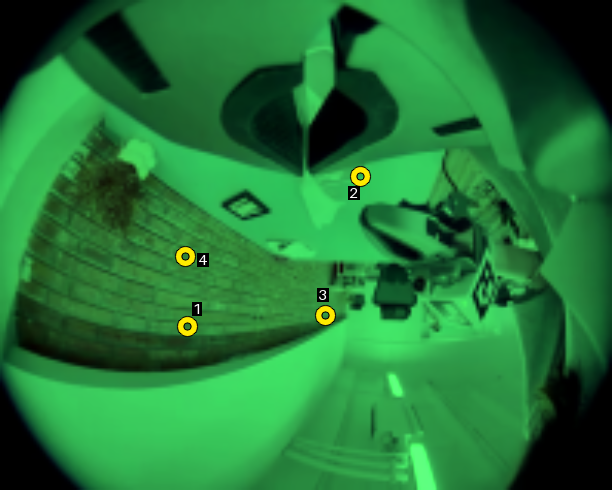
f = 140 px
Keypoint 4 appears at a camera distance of 48.3 cm.
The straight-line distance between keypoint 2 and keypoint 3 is 250.8 cm.
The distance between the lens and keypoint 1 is 46.0 cm.
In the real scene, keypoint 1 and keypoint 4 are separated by 29.8 cm, point to point.
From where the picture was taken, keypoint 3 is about 234.7 cm away.
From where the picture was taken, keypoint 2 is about 23.8 cm away.
